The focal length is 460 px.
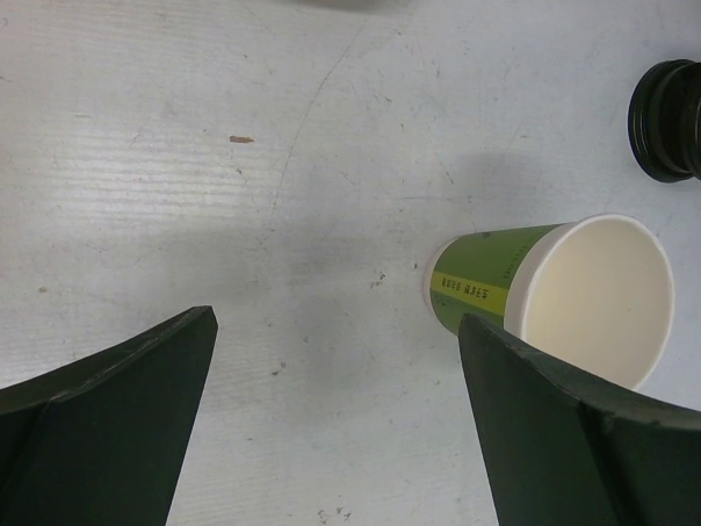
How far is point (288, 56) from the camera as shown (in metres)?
0.25

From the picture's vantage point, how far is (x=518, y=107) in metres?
0.30

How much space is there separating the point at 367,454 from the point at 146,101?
0.24 meters

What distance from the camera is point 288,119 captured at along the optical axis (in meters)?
0.25

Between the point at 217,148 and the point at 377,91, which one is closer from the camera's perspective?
the point at 217,148

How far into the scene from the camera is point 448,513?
312mm

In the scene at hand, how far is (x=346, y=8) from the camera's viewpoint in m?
0.26

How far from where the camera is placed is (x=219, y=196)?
0.24 meters

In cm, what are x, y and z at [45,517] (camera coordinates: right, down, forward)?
(-4.9, 4.1, 7.2)

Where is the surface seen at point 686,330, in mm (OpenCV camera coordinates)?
(279, 56, 374)

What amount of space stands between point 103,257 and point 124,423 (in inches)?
6.32

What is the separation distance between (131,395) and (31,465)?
0.097ft

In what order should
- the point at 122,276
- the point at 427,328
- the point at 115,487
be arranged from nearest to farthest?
the point at 115,487 → the point at 122,276 → the point at 427,328

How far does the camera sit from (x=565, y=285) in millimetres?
239

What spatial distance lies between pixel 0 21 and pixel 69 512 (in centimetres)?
23.0

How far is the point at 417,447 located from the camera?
29.9cm

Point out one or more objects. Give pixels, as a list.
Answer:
- lidless green cup [550, 292]

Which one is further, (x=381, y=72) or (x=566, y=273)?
(x=381, y=72)
